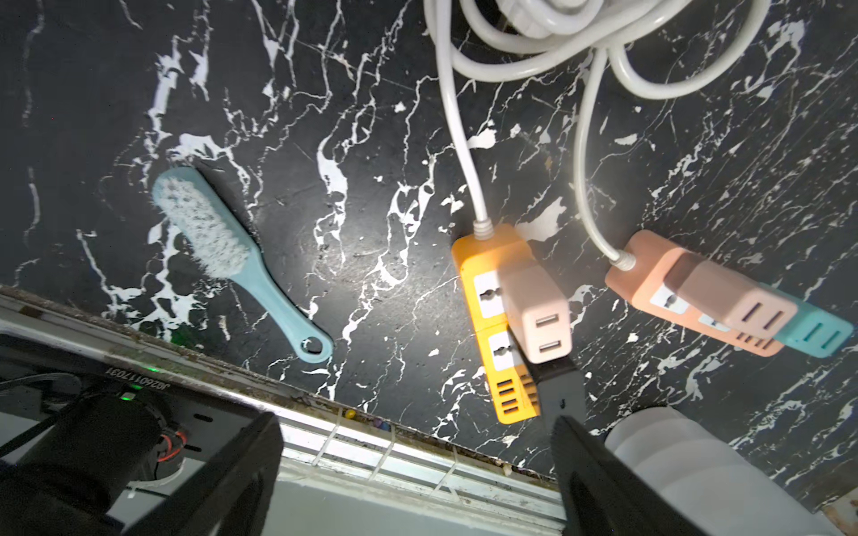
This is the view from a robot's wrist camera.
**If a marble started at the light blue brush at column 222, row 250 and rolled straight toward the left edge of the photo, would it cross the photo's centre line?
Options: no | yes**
no

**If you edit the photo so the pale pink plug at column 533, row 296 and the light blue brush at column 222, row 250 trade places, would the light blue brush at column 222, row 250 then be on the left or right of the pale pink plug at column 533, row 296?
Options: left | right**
right

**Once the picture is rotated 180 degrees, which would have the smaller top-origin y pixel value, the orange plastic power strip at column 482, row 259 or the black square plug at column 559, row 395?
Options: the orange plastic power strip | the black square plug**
the black square plug

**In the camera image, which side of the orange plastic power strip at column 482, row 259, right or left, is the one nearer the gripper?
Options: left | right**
left

